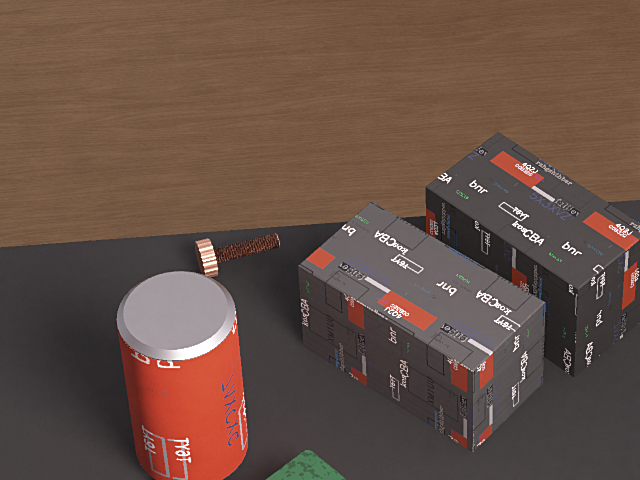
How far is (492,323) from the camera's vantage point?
1475mm

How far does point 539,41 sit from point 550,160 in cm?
20.2

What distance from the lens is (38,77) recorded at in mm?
3095

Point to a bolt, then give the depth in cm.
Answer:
[230,252], 160.3 cm

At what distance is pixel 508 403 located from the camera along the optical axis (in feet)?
4.962

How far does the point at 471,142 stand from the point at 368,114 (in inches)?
5.09

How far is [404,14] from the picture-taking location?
3.145 meters

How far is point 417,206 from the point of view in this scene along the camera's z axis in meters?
2.923

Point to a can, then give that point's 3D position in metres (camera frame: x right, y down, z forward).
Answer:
[183,376], at (-0.075, 0.075, 1.418)

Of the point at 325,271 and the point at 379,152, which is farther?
the point at 379,152

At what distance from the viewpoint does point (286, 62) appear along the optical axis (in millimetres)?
3095

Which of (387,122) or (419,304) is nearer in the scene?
(419,304)

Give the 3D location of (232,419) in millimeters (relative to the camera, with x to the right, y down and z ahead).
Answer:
(-50, 102, 1467)

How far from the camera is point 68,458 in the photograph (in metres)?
1.515

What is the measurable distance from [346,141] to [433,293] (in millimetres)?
1513

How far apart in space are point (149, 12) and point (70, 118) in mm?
202

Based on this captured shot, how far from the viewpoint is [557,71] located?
3.065 metres

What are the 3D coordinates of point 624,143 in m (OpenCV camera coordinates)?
(0.351, -0.111, 2.978)
